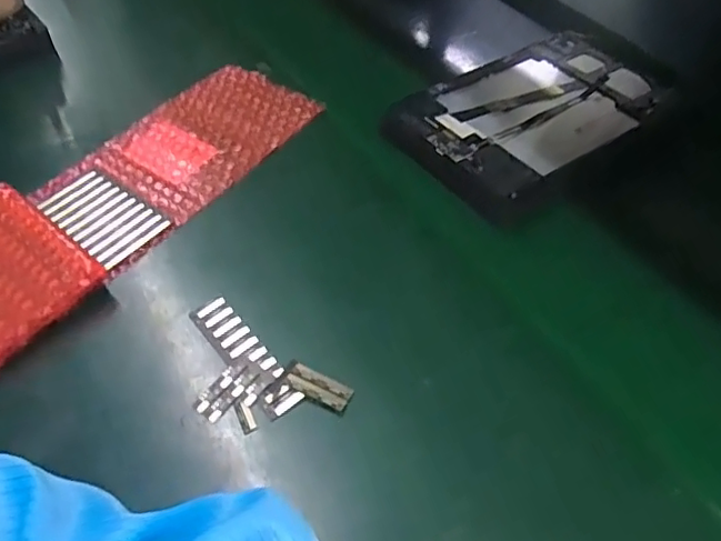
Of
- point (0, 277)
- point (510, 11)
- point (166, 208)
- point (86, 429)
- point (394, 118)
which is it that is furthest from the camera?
point (510, 11)

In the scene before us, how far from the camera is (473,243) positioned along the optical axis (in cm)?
45.5

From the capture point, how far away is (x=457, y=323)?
0.42 m

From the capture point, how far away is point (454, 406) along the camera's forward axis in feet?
1.28

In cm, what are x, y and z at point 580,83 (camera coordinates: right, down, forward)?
(20.5, -17.4, 59.0)

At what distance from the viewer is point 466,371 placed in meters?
0.41

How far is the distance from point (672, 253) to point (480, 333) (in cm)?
77.6

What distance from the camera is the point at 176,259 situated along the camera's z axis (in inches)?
17.79

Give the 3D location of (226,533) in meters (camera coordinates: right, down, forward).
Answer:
(-0.052, 0.102, 0.246)

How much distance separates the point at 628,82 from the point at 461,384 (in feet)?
1.14

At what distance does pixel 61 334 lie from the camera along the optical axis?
1.377 feet

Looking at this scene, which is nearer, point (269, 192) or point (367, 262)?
point (367, 262)

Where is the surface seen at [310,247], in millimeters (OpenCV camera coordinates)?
(-35, -16, 439)

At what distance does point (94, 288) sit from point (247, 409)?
146 millimetres

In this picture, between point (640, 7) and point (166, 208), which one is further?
point (640, 7)

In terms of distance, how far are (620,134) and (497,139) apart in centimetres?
10.8

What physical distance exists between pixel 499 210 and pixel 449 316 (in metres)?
0.10

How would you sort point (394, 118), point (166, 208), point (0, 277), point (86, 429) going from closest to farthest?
point (86, 429) → point (0, 277) → point (166, 208) → point (394, 118)

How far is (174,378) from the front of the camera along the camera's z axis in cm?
39.0

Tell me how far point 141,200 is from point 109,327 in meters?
0.11

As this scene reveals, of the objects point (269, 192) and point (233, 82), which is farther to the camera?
point (233, 82)

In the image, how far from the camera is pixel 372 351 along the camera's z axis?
0.40 meters

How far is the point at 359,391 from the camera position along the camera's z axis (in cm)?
38.4
